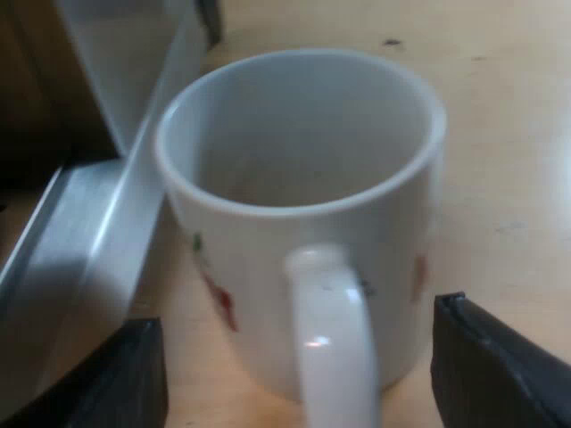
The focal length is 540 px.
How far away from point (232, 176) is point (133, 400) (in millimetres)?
112

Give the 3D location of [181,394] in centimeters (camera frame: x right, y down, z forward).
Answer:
(-4.1, 6.3, 20.1)

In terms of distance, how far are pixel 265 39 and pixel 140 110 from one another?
7.17 inches

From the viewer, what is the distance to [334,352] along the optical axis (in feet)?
0.388

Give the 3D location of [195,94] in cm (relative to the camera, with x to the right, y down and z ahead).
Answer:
(-3.1, -4.1, 17.5)

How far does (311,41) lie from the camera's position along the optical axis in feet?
1.284

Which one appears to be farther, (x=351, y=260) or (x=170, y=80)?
(x=170, y=80)

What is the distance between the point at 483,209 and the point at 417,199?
12.1cm

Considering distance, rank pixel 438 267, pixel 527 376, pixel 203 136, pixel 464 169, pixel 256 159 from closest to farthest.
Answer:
1. pixel 527 376
2. pixel 203 136
3. pixel 256 159
4. pixel 438 267
5. pixel 464 169

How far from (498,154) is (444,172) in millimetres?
32

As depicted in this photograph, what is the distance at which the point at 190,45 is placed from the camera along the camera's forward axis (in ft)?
1.073

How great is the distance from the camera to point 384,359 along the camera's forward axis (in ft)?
0.600

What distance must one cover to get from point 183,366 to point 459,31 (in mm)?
299

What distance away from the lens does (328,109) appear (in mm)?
193

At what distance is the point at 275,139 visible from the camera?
20.0 centimetres

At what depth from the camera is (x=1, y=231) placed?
18.9 centimetres

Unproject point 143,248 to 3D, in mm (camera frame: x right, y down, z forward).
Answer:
(-61, 10, 222)

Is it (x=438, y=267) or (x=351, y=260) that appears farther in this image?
(x=438, y=267)

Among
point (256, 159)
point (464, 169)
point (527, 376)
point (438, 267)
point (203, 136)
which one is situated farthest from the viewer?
point (464, 169)

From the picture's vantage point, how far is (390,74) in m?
0.173

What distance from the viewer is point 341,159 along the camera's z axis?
7.93 inches

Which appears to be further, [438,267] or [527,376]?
[438,267]

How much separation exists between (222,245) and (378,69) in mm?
78
